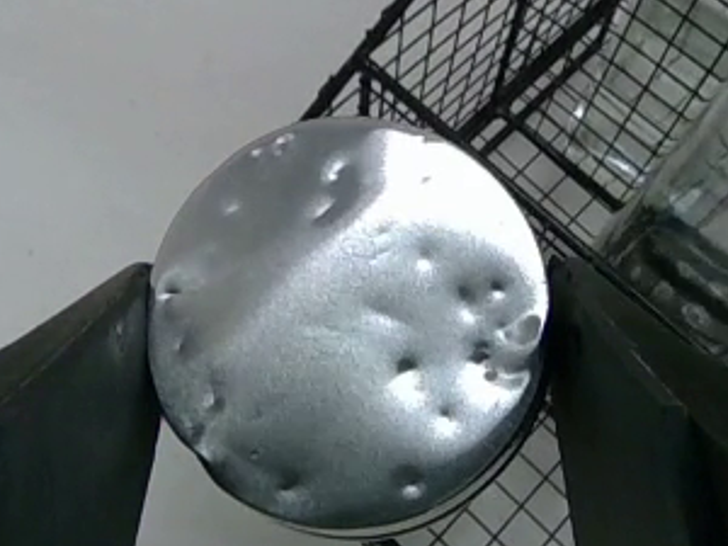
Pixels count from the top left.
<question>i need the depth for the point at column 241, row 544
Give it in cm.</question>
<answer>It's roughly 34.2 cm from the lens.</answer>
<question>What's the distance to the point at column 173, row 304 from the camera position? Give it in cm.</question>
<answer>About 13.3 cm.</answer>
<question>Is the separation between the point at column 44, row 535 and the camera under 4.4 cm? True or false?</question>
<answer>false</answer>
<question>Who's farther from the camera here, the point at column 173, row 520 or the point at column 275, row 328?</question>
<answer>The more distant is the point at column 173, row 520.</answer>
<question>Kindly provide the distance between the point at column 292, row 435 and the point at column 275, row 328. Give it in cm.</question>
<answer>Roughly 1.4 cm in a straight line.</answer>
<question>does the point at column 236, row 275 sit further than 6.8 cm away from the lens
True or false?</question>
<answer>true</answer>
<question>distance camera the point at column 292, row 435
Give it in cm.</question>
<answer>12.6 cm or so.</answer>
